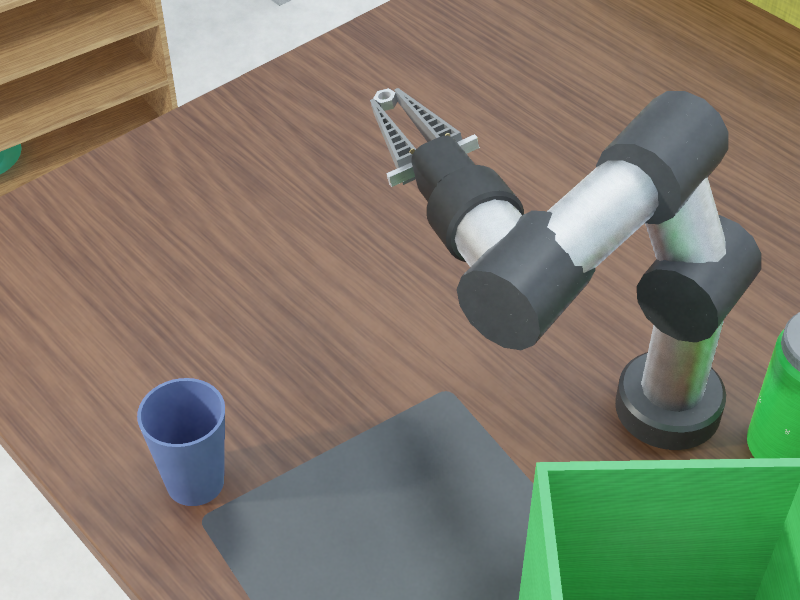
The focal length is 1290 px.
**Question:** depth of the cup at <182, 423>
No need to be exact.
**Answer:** roughly 1.2 meters

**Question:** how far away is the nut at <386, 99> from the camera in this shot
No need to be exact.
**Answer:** roughly 1.2 meters

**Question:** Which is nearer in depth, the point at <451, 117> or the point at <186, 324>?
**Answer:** the point at <186, 324>

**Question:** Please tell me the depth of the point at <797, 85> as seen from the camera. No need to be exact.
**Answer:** roughly 1.6 meters

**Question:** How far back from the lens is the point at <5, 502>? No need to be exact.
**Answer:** roughly 2.3 meters

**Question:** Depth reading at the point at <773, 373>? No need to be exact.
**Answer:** roughly 1.1 meters

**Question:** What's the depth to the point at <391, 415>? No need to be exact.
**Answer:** roughly 1.2 meters

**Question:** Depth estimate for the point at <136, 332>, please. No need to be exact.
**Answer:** roughly 1.3 meters

